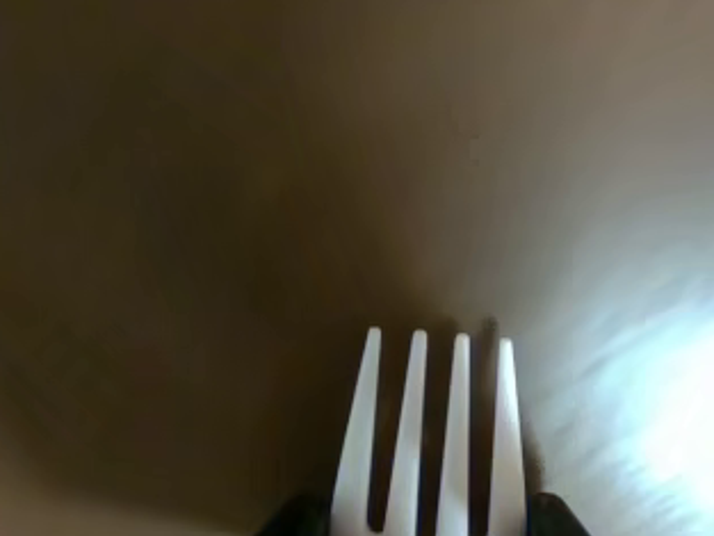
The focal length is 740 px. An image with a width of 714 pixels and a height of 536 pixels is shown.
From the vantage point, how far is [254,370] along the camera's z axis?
91 millimetres

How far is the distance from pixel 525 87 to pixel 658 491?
54 mm

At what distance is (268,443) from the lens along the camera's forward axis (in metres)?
0.10

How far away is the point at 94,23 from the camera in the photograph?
0.263 feet

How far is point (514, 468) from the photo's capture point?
8.7 centimetres

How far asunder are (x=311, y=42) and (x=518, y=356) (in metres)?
0.04

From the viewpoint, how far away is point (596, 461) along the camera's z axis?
0.300ft

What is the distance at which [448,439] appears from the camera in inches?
3.46

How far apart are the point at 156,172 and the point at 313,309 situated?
23 mm

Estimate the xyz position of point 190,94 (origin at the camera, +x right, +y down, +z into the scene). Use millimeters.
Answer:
(-18, -19, 82)

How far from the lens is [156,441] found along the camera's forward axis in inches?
3.77

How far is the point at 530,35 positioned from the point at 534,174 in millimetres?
15

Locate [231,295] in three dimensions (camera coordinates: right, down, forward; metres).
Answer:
(-0.014, 0.003, 0.089)

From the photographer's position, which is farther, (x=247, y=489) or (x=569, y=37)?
(x=247, y=489)

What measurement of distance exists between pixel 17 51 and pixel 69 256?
0.02 m

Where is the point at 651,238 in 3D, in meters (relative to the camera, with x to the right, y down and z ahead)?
(0.034, -0.003, 0.082)

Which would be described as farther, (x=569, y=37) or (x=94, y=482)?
(x=94, y=482)

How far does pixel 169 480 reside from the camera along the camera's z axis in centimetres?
9.7

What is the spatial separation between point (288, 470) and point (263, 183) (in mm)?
37

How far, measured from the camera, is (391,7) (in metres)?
0.08
